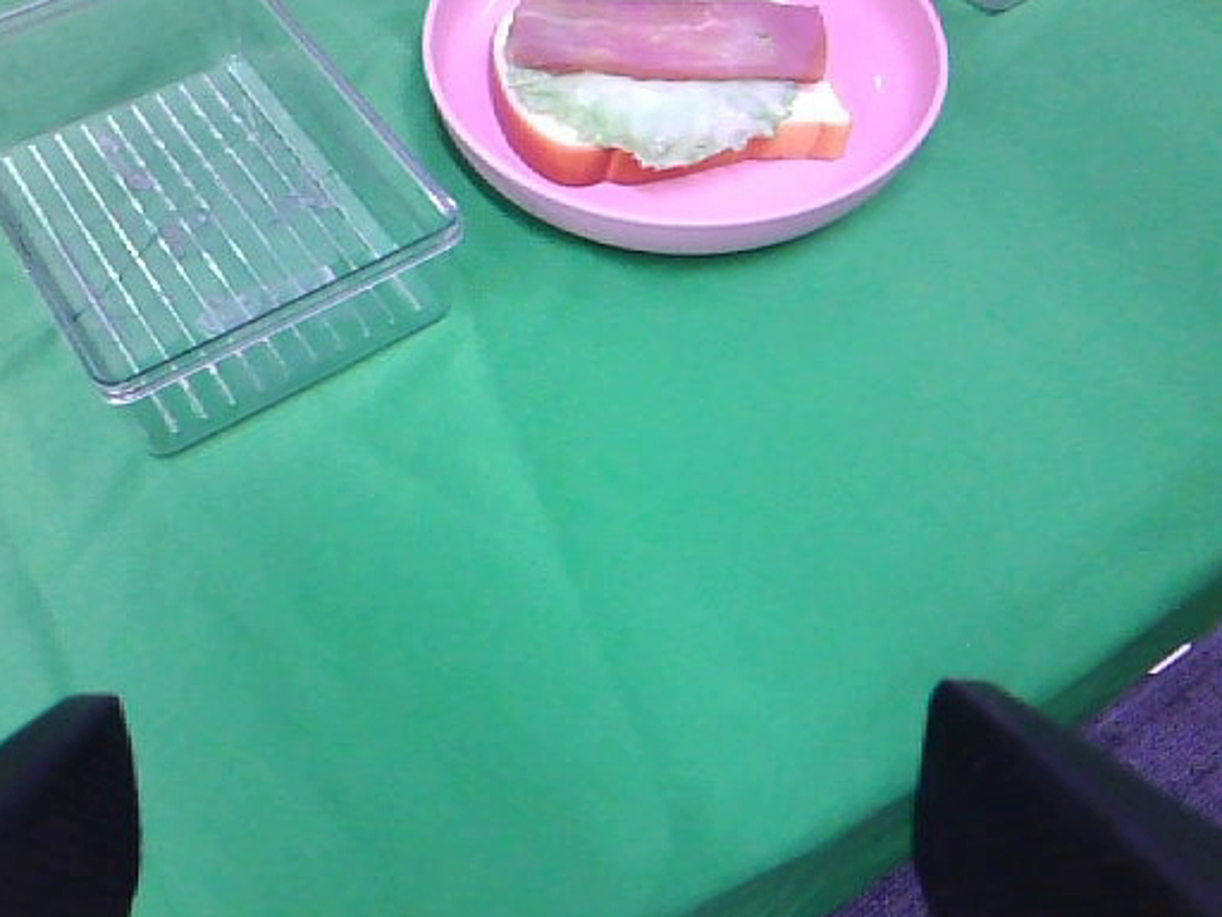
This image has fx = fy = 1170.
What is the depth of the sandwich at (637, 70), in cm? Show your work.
True size ≈ 13.5 cm
Opposite edges: (491, 89), (827, 47)
Size in the image = √((827 - 491)² + (89 - 47)²) = 339 px
Depth = focal length · true size / size in the image = 1170 · 13.5 / 339 = 46.6 cm
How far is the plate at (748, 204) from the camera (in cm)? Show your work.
True size ≈ 19.9 cm
Opposite edges: (433, 96), (943, 96)
Size in the image = 943 - 433 = 510 px
Depth = focal length · true size / size in the image = 1170 · 19.9 / 510 = 45.7 cm
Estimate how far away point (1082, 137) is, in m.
0.493
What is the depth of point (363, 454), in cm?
41.1
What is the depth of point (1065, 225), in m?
0.467
